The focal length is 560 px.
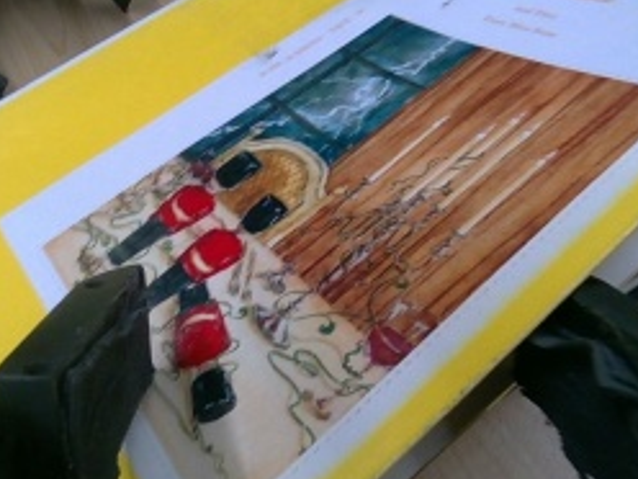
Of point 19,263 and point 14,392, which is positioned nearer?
point 14,392

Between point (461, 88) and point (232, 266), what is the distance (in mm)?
75

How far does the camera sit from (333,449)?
0.322 ft

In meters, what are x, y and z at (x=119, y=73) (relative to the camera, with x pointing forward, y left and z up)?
(0.185, 0.067, 0.055)

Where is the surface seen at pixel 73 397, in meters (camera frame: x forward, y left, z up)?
(0.063, 0.029, -0.019)

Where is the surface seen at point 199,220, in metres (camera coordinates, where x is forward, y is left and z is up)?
(0.140, 0.030, 0.005)

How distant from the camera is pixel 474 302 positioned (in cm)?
9.0

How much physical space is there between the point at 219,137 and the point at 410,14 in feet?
0.238

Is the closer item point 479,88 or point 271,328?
point 271,328

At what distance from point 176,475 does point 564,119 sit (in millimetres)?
100

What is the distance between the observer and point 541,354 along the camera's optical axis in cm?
8.5

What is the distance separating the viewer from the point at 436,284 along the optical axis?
99 millimetres

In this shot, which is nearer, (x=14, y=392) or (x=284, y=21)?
(x=14, y=392)

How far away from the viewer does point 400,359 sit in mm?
105

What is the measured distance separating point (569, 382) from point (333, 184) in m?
0.065

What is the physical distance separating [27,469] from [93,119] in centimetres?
13.2

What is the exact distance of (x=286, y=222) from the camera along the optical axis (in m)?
0.120

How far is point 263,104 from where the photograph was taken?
0.164 meters

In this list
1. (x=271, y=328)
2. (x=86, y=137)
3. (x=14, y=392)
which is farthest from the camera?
(x=86, y=137)

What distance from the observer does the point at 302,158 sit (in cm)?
13.9

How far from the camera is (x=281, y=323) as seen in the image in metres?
0.096

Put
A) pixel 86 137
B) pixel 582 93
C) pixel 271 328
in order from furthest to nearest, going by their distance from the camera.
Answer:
1. pixel 86 137
2. pixel 582 93
3. pixel 271 328
